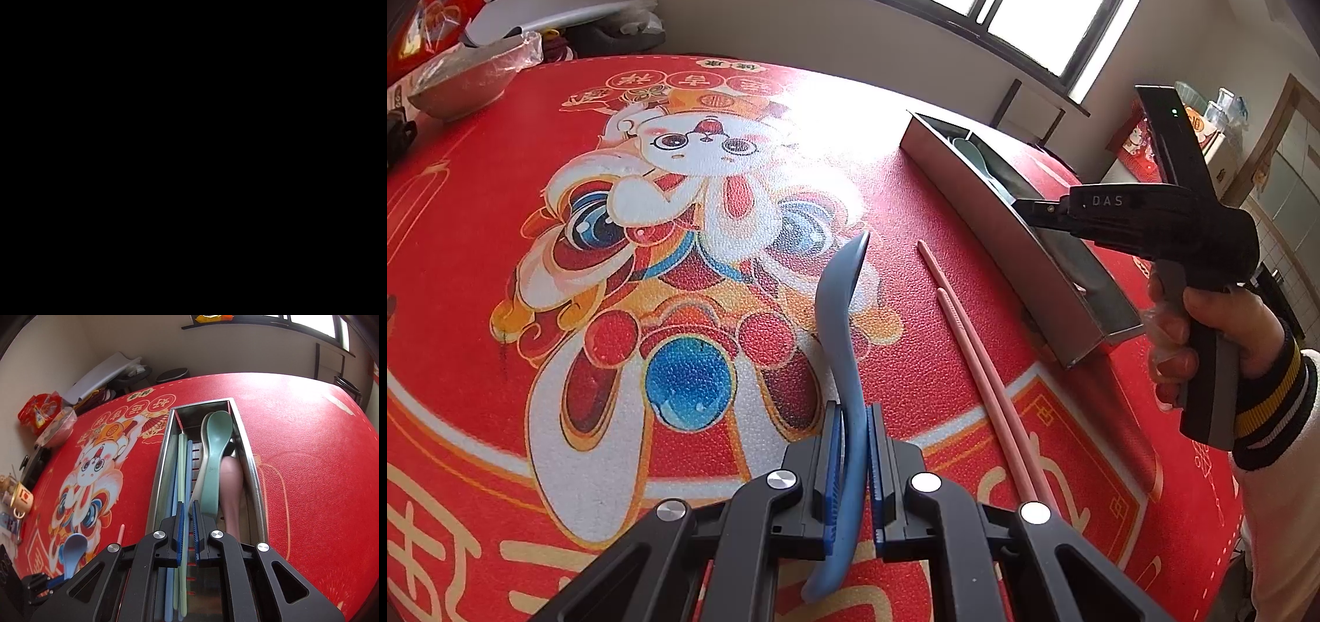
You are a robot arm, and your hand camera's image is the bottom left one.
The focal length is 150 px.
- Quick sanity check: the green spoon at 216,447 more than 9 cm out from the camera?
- Yes.
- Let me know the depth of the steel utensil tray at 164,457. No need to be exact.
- ~15 cm.
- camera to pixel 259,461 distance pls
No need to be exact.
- ~17 cm.
